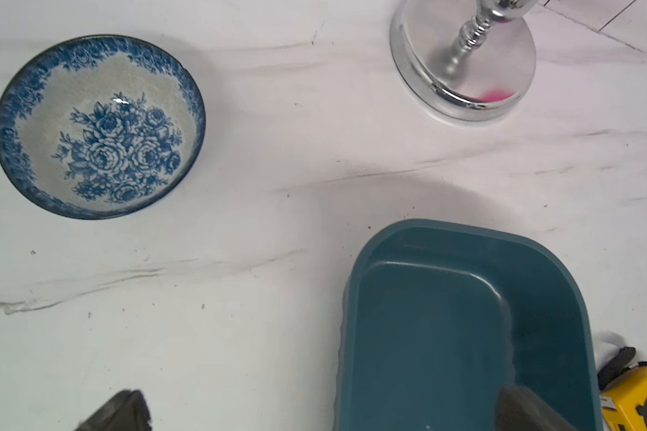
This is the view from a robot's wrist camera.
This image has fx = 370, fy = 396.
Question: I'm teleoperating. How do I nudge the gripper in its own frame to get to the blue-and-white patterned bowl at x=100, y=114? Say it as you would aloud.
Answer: Sixteen centimetres to the left, then one centimetre up, then twenty-one centimetres forward

